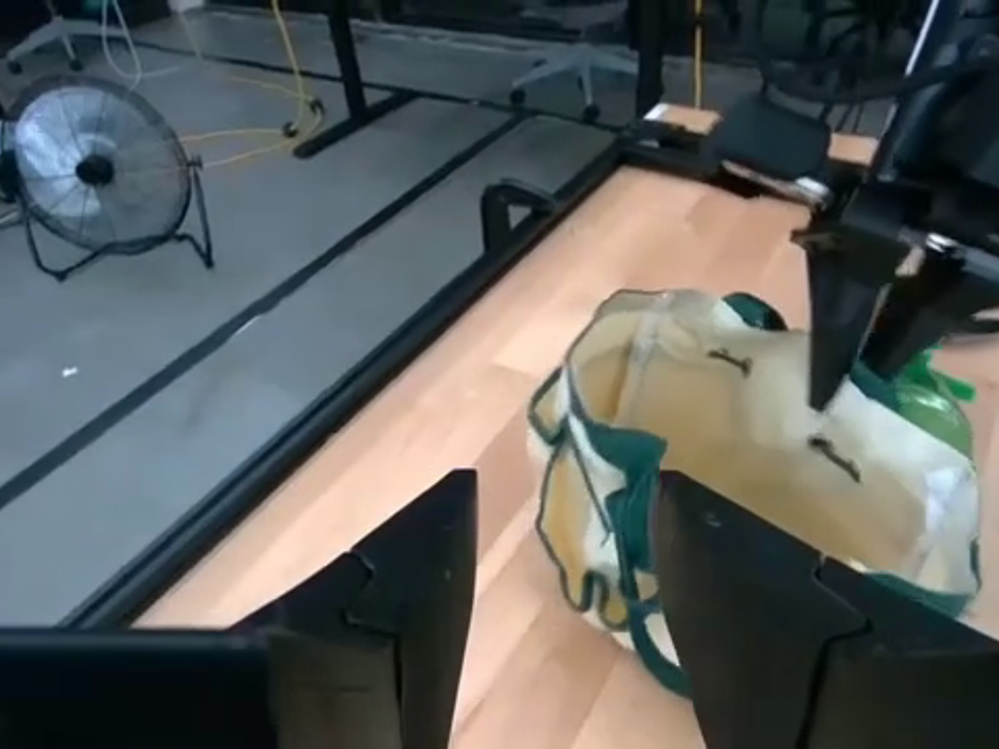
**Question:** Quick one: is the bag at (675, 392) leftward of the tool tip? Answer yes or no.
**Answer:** No.

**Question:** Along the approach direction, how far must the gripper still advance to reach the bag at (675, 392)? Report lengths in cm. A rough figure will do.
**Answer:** About 18 cm.

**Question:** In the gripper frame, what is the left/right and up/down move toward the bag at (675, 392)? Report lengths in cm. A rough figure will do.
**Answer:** Right by 7 cm / down by 5 cm.

